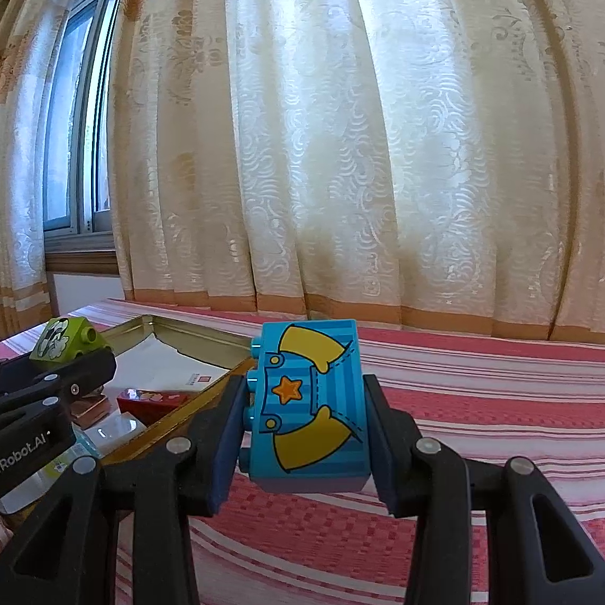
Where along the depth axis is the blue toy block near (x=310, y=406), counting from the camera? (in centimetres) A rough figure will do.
Around 11 cm.
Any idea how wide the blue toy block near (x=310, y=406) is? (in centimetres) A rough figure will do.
Best guess: 4 cm.
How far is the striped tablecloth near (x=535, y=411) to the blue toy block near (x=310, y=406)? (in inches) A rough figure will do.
Around 12 in, point to point.
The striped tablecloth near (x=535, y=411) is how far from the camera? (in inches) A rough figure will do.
Approximately 10 in.
